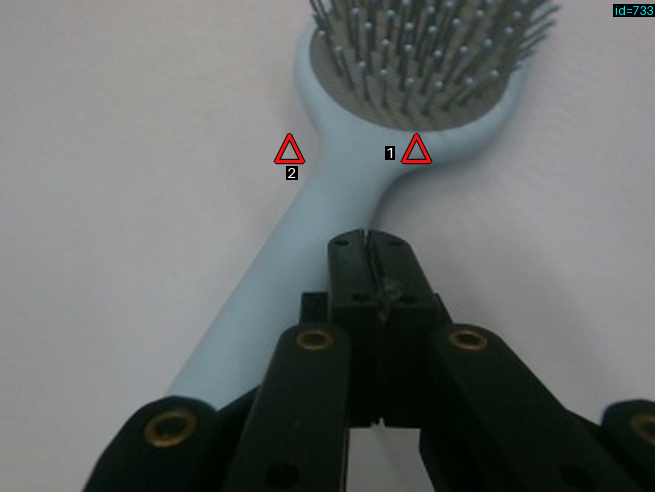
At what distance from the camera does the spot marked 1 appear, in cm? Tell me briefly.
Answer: Looks like 12.3 centimetres.
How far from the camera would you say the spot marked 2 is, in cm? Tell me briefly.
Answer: Its depth is about 14.3 centimetres.
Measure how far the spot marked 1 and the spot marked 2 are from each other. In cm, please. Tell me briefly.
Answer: It comes to 4.2 centimetres.
